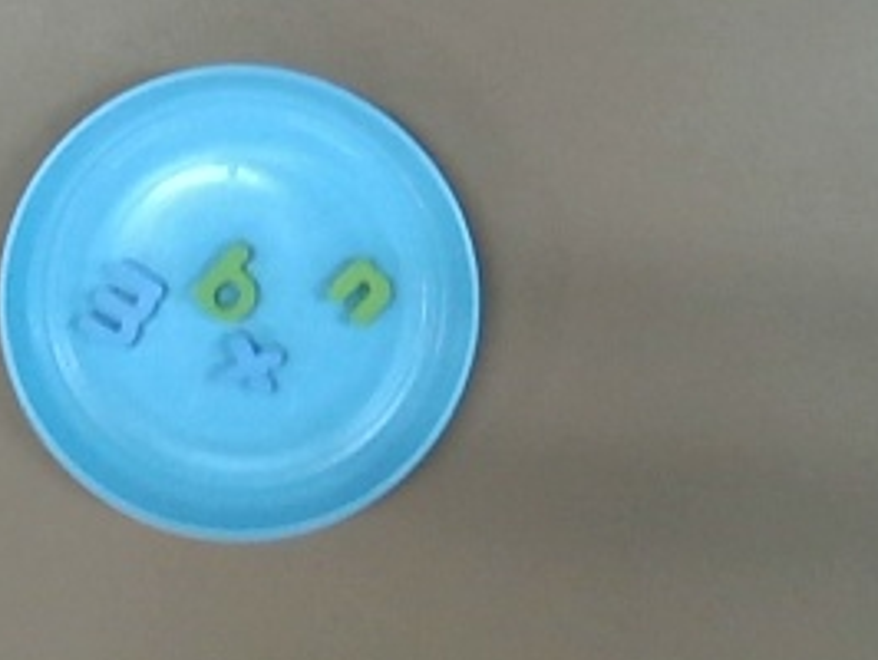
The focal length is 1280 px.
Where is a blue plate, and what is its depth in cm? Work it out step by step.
Position in the image: (242, 275)
Opposite edges: (237, 67), (237, 539)
Apparent span = 539 - 67 = 472 px
Physical span: about 19.9 cm
Distance from the camera = focal length * physical span / apparent span = 1280 * 19.9 / 472 = 54.0 cm
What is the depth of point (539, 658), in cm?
58.5
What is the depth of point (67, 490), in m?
0.566
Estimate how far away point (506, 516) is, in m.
0.575
